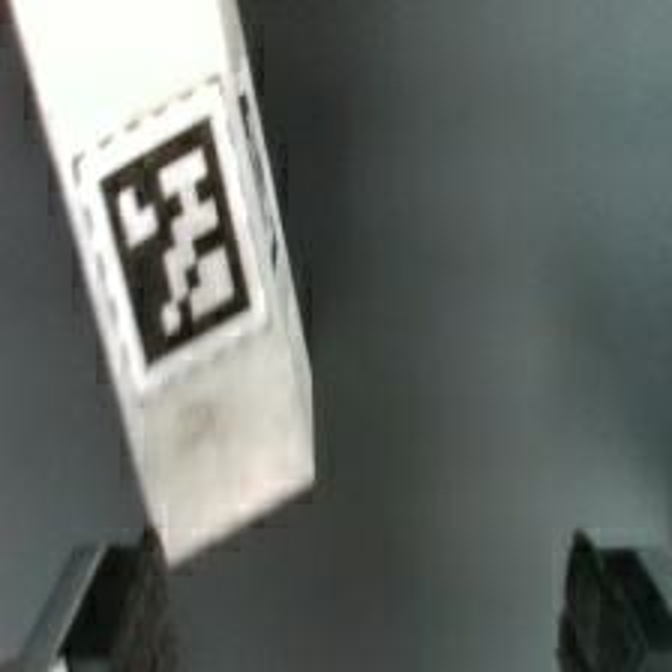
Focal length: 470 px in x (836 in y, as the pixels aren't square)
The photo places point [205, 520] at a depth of 90 mm.
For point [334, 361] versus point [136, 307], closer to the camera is point [136, 307].
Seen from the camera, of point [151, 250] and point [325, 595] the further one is point [325, 595].
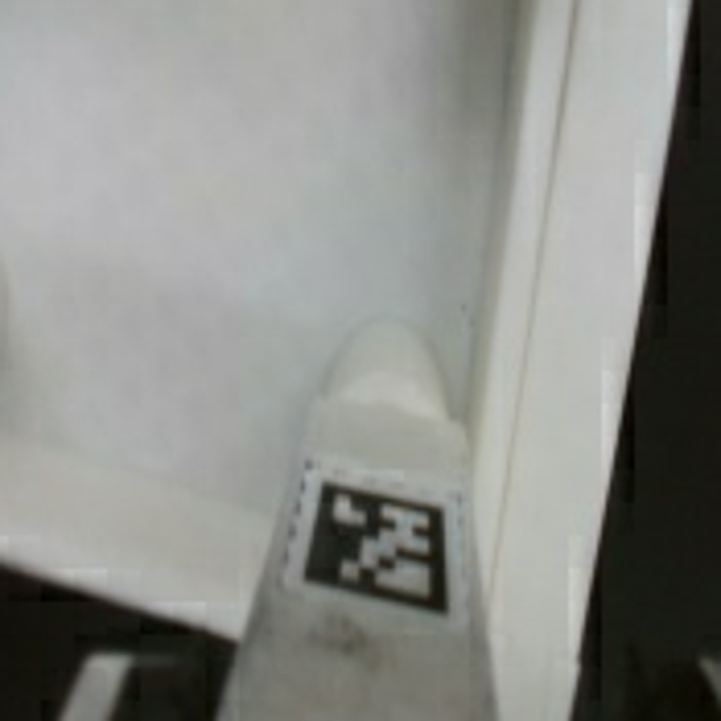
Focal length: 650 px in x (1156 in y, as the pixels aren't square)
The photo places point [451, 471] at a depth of 117 mm.
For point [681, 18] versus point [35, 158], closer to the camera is point [681, 18].
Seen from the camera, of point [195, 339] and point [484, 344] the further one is point [195, 339].
